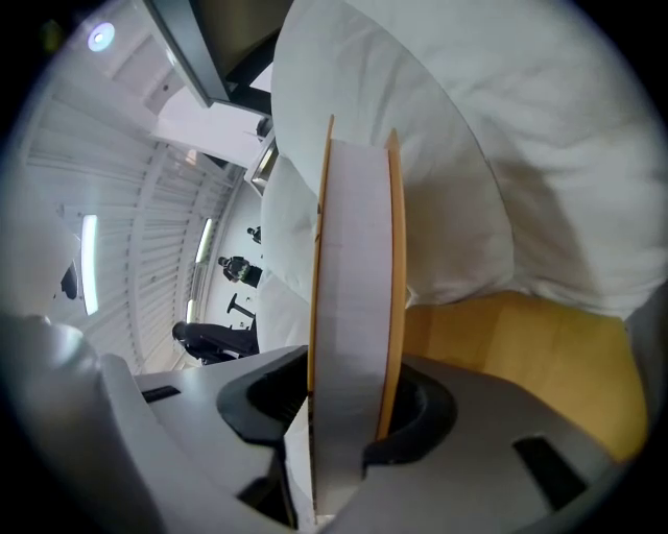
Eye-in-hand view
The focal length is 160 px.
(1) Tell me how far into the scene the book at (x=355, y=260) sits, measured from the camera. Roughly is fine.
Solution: 3 in
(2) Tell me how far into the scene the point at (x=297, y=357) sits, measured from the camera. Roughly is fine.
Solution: 3 in
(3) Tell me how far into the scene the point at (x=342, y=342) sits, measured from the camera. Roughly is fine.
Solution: 3 in
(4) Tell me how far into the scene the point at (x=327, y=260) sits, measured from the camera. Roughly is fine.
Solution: 3 in
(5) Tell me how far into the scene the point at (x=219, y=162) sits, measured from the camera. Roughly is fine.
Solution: 121 in
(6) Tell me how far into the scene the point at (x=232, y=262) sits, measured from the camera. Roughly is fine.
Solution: 113 in
